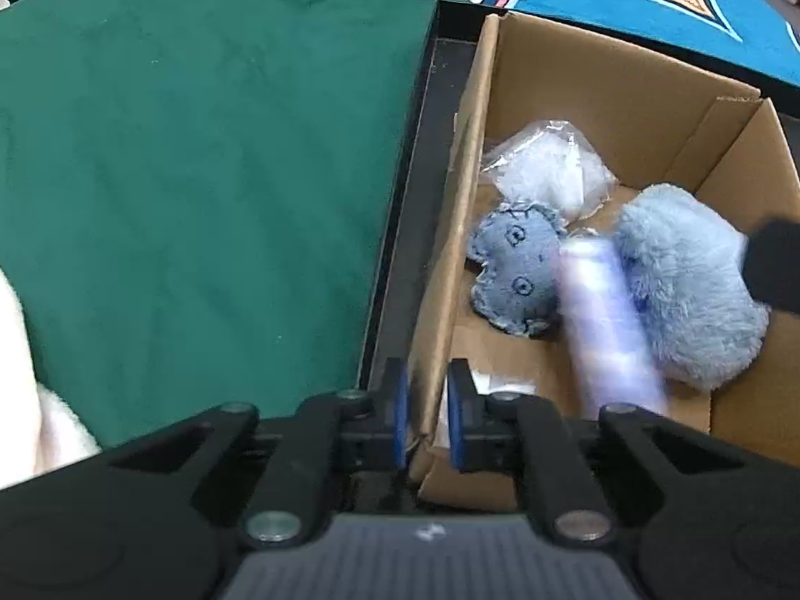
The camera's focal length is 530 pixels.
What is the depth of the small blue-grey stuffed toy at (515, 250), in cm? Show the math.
True span ~ 6.0 cm
Opposite edges: (506, 333), (521, 203)
Span in pixels = sqrt((521 - 506)**2 + (333 - 203)**2) = 131 px
Distance = focal length * true span / span in pixels = 530 * 6.0 / 131 = 24.3 cm
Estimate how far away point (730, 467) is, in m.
0.07
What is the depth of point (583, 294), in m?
0.20
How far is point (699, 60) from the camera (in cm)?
33.7
